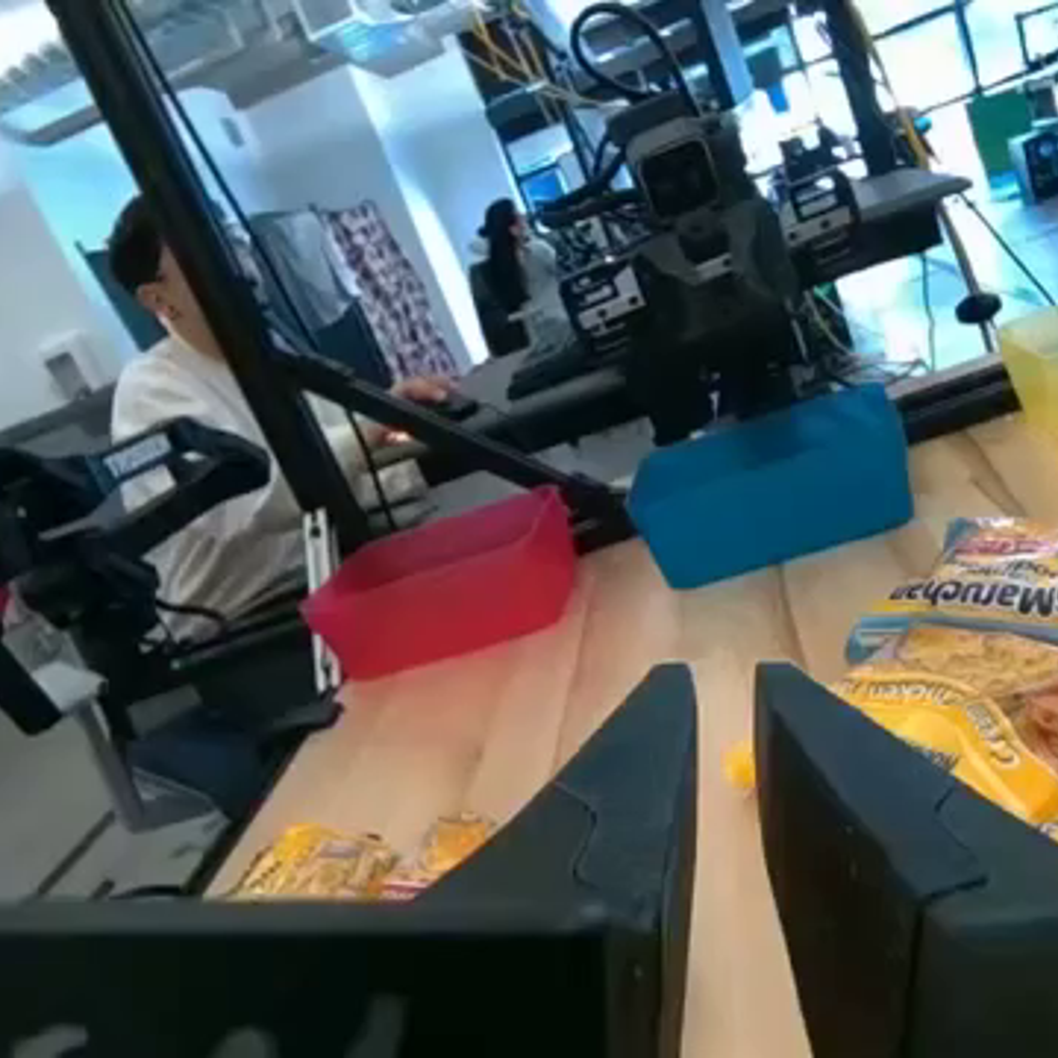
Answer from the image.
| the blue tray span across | 0.093 m |
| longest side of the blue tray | 0.173 m |
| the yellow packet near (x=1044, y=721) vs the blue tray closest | the yellow packet |
